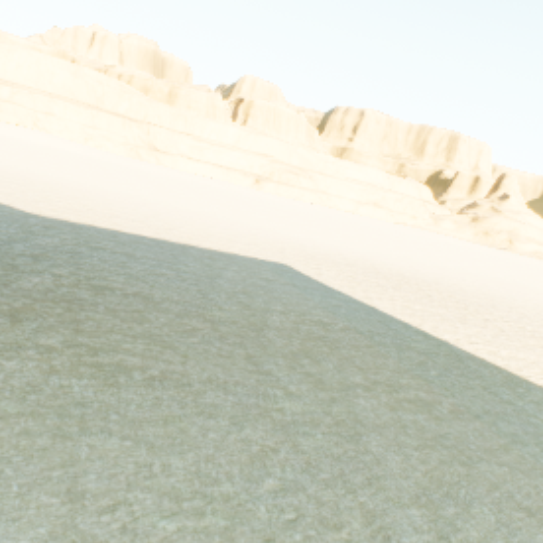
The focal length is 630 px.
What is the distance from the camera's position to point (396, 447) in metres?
6.00

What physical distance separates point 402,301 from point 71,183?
1723 cm

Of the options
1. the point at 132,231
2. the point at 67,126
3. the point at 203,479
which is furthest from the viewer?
the point at 67,126

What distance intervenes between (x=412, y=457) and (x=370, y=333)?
5.47 metres

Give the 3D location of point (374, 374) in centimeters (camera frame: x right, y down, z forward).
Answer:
(145, 145, 850)

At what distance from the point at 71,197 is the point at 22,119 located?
2237 inches

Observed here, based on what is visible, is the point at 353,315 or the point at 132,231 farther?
the point at 132,231

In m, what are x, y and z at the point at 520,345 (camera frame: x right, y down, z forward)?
(5.71, 1.72, 13.76)

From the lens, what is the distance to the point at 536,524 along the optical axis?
4938 millimetres

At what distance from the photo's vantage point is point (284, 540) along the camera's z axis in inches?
157

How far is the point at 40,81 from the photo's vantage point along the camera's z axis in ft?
264

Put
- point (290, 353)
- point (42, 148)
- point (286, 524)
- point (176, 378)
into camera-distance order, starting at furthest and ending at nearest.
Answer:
point (42, 148) > point (290, 353) > point (176, 378) > point (286, 524)

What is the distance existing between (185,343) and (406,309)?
826 centimetres

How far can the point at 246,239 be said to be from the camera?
22.7 m

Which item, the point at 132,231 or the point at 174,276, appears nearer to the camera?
the point at 174,276

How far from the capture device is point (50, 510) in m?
3.84

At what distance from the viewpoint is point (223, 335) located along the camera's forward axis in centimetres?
880

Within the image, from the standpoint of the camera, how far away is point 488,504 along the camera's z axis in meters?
5.13

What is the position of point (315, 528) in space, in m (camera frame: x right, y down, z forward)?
(0.32, 1.78, 4.21)

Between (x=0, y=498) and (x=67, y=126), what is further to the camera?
(x=67, y=126)

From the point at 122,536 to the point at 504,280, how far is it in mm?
33885

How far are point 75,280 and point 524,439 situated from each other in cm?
696

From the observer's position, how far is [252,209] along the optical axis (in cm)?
4330
